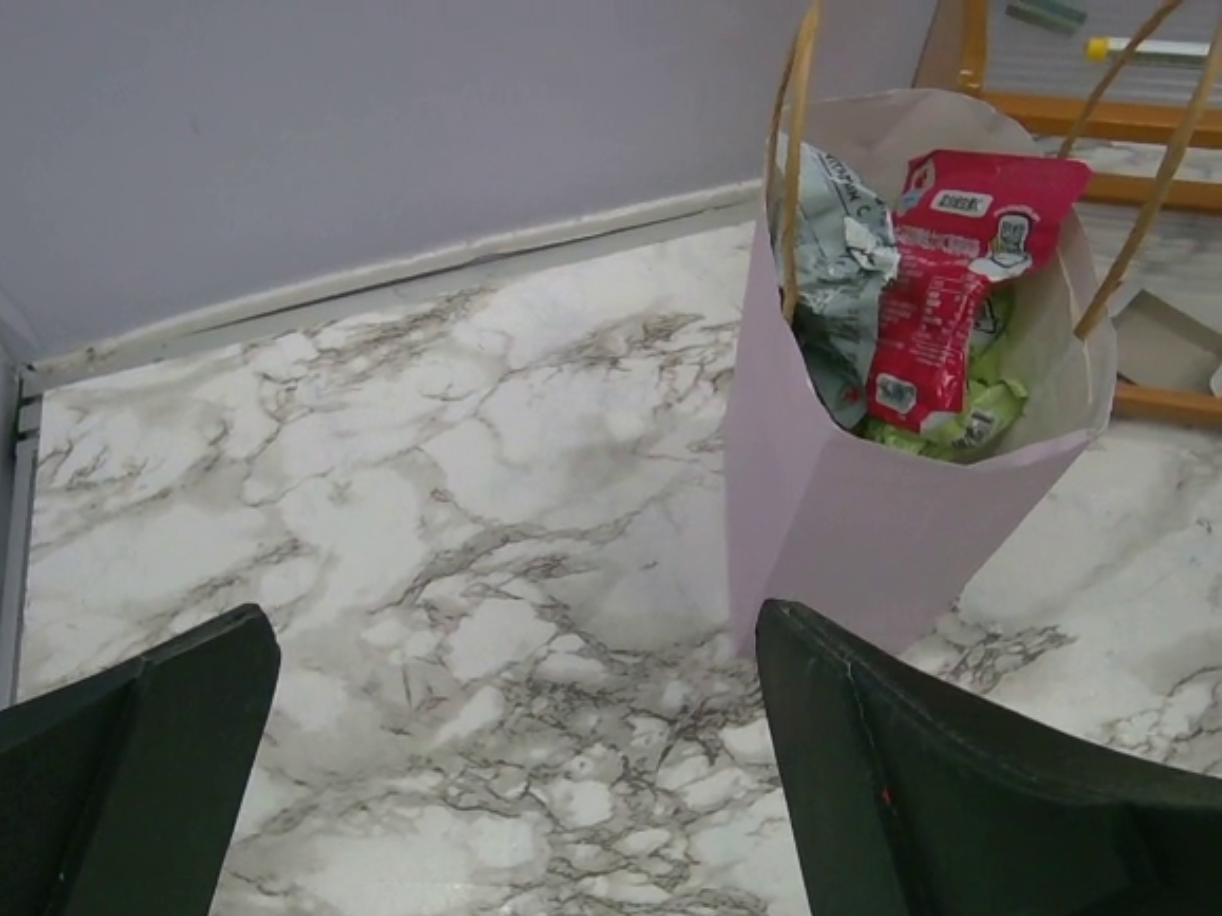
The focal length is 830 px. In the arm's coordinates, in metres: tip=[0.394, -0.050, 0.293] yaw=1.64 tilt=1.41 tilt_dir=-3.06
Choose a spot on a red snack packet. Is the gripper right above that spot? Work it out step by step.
Red snack packet: at (980, 216)
Going straight down, the gripper lands at: (589, 856)
Gap right in the image: about 0.157 m
Gap up in the image: about 0.184 m
Image right, in the arm's axes = (cos(yaw), sin(yaw)) = (cos(1.64), sin(1.64)) = (-0.069, 0.998)
Image up, in the arm's axes = (-sin(yaw), cos(yaw)) = (-0.998, -0.069)
Move = gap right * image right + gap up * image up = 0.157 * (-0.069, 0.998) + 0.184 * (-0.998, -0.069) = (-0.194, 0.144) m
Target = tip + move = (0.394, -0.050) + (-0.194, 0.144) = (0.200, 0.094) m
Distance to move = sqrt((-0.194)^2 + 0.144^2) = 0.242 m
Lined up (within 0.02 m)? 0.242 >= 0.02, so no
